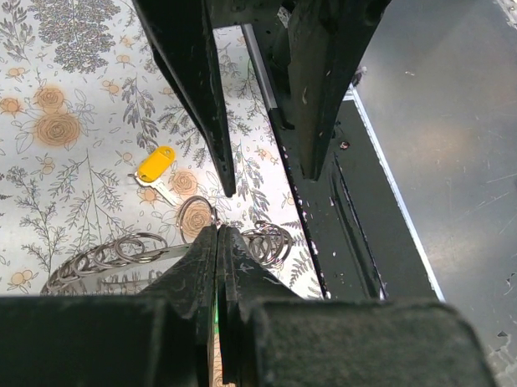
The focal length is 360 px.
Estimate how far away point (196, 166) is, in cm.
38.4
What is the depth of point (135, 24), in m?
0.453
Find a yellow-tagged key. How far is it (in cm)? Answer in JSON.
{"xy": [153, 167], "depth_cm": 36.9}
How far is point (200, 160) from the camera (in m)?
0.388
